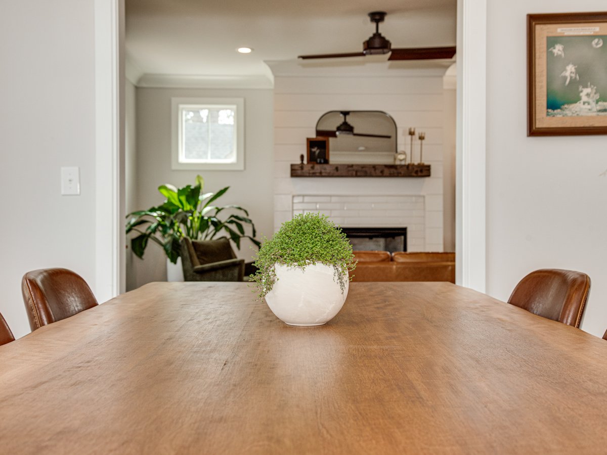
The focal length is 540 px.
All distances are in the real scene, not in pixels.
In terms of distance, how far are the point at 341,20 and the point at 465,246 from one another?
10.6 ft

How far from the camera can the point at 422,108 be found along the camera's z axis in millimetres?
6410

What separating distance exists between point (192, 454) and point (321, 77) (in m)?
6.20

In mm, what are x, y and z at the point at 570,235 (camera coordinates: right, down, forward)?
(1137, 35, 2303)

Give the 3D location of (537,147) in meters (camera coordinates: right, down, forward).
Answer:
(1.00, -0.34, 2.30)

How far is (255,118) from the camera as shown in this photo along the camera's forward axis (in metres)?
7.04

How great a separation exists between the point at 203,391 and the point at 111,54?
6.37 feet

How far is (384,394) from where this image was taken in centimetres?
68

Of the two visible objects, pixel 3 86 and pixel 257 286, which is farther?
pixel 3 86

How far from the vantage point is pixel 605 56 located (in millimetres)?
2266

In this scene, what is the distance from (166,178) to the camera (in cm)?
702

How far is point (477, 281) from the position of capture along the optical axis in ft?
7.49

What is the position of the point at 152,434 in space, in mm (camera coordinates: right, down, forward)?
(-155, 212, 555)

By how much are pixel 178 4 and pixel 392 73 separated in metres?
2.80

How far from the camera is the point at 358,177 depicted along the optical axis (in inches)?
245

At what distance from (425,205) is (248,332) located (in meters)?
5.56

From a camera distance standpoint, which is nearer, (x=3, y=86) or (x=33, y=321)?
(x=33, y=321)

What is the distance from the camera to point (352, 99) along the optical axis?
640 cm

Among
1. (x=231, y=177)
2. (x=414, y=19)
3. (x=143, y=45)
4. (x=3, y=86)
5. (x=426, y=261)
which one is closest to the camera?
(x=3, y=86)

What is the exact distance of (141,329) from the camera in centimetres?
109

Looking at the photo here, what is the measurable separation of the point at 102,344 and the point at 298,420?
0.51m

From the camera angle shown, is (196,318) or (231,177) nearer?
(196,318)

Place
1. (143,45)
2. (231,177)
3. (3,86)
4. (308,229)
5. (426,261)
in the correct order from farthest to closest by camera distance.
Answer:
(231,177) > (143,45) > (426,261) > (3,86) > (308,229)
